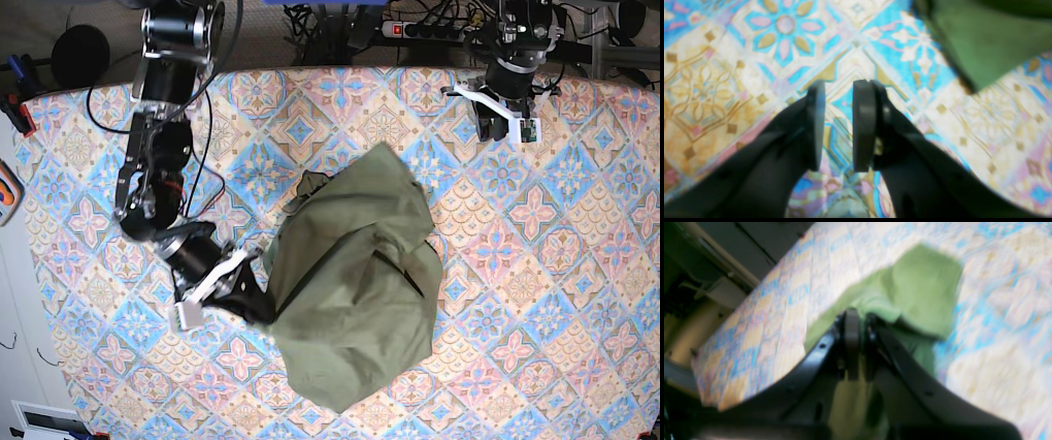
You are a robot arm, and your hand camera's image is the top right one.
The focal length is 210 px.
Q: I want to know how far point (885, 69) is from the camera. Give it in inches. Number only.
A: 7.5
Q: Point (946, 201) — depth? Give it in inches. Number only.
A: 2.3
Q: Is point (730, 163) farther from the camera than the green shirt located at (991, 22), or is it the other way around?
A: green shirt located at (991, 22)
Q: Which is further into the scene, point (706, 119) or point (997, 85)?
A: point (997, 85)
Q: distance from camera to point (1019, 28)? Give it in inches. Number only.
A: 8.4
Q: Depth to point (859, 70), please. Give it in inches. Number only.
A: 7.4
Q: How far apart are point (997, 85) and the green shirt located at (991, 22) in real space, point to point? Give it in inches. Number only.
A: 2.4
